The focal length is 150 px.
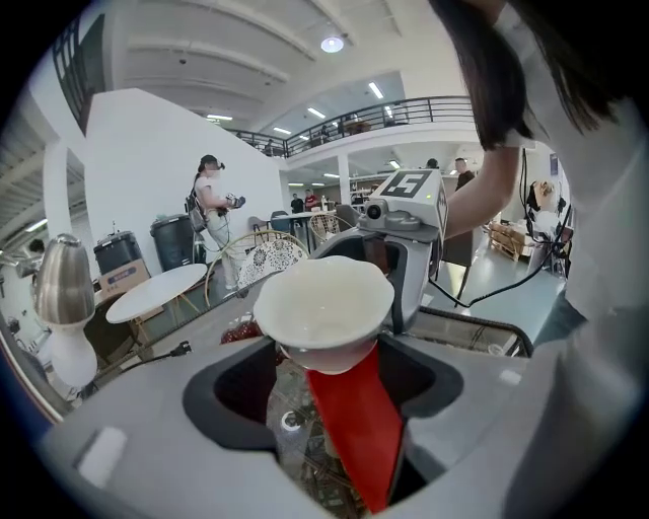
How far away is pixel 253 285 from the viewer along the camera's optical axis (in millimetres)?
411

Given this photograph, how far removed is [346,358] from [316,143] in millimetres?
6151

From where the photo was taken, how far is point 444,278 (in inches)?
57.65

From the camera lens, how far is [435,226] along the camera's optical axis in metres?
0.140

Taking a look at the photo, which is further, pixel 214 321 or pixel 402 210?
pixel 214 321

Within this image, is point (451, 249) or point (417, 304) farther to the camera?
point (451, 249)

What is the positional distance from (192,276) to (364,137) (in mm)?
4843

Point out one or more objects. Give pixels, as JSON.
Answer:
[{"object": "tray", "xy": [356, 425]}]

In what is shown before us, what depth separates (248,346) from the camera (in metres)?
0.063

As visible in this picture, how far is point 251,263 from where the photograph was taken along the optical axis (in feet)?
2.611

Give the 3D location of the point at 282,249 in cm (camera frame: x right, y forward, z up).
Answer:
(-23.3, 80.7, 6.2)

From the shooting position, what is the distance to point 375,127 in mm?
3719

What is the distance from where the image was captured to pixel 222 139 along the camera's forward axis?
218.5 cm

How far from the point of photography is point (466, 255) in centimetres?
86.4

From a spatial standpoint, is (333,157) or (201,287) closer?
(201,287)

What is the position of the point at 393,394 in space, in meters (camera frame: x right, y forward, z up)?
(0.037, 0.063, -0.073)

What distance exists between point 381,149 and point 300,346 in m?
5.040

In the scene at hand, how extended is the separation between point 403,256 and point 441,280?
1787 millimetres
